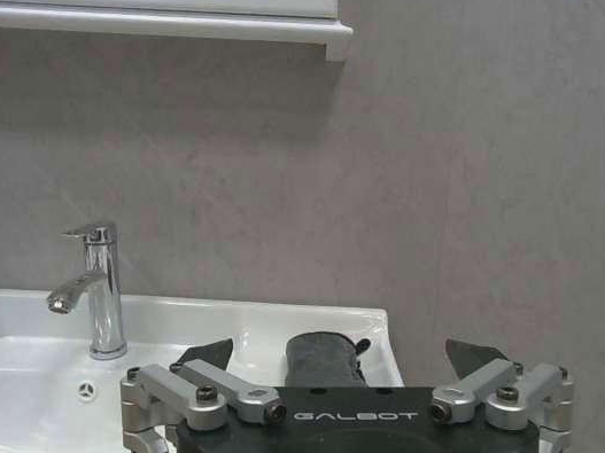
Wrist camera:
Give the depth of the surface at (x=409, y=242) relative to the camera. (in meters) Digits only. 0.688
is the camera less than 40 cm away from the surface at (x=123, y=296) no
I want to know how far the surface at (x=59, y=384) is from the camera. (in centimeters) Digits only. 59.7
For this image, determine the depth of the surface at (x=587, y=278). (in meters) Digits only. 0.683
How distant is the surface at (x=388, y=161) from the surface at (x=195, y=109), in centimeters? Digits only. 29.6
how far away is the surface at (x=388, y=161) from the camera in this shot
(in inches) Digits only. 26.5
